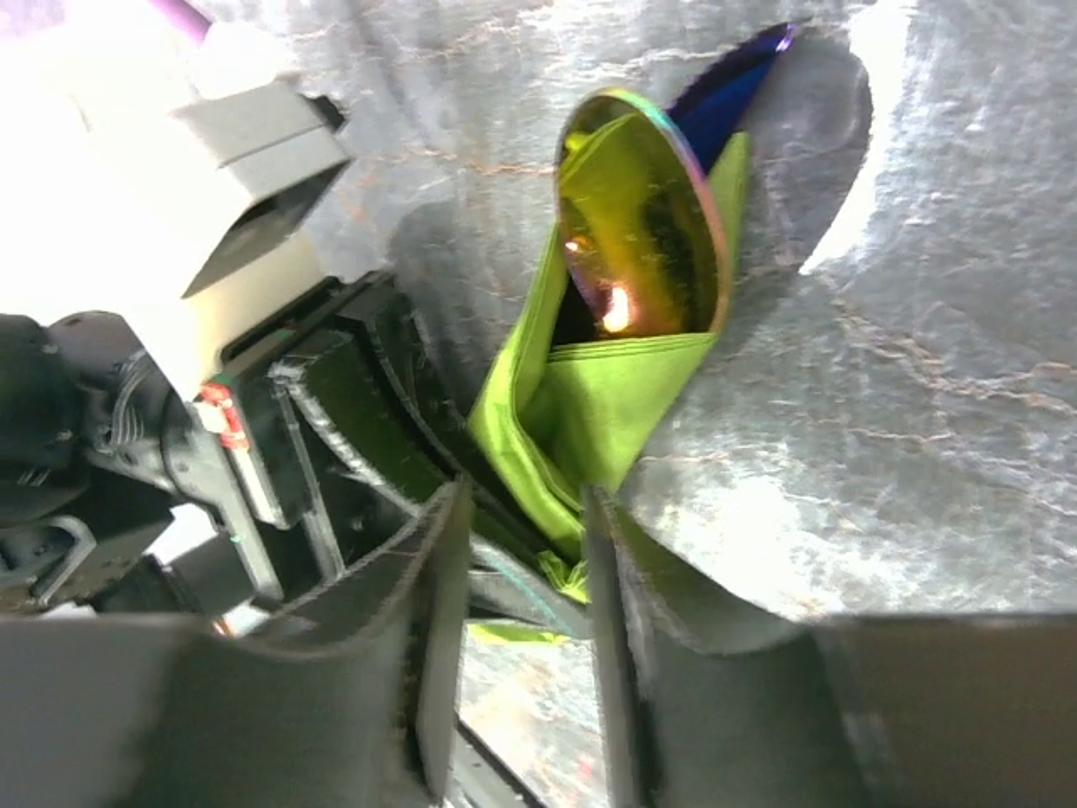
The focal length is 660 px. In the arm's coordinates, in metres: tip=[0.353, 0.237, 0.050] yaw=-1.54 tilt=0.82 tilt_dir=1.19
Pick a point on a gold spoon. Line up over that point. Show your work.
Gold spoon: pixel (648, 221)
Where the gripper would land: (613, 439)
Offset right in the image ≈ 0.008 m
Offset up in the image ≈ 0.059 m
Image right, in the arm's axes = (cos(yaw), sin(yaw)) = (cos(-1.54), sin(-1.54)) = (0.031, -1.000)
Image up, in the arm's axes = (-sin(yaw), cos(yaw)) = (1.000, 0.031)
Move = offset right × image right + offset up × image up = 0.008 × (0.031, -1.000) + 0.059 × (1.000, 0.031) = (0.059, -0.006) m
Target = tip + move = (0.353, 0.237) + (0.059, -0.006) = (0.412, 0.231) m
Distance to move = √(0.059² + (-0.006)²) = 0.059 m
Lined up to begin with (within 0.02 m)? 0.059 ≥ 0.02, so no
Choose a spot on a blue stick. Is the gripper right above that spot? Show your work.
Blue stick: pixel (732, 86)
Where the gripper would land: (613, 439)
Offset right in the image ≈ 0.017 m
Offset up in the image ≈ 0.083 m
Image right, in the arm's axes = (cos(yaw), sin(yaw)) = (cos(-1.54), sin(-1.54)) = (0.031, -1.000)
Image up, in the arm's axes = (-sin(yaw), cos(yaw)) = (1.000, 0.031)
Move = offset right × image right + offset up × image up = 0.017 × (0.031, -1.000) + 0.083 × (1.000, 0.031) = (0.084, -0.014) m
Target = tip + move = (0.353, 0.237) + (0.084, -0.014) = (0.437, 0.223) m
Distance to move = √(0.084² + (-0.014)²) = 0.085 m
Lined up (within 0.02 m)? 0.085 ≥ 0.02, so no
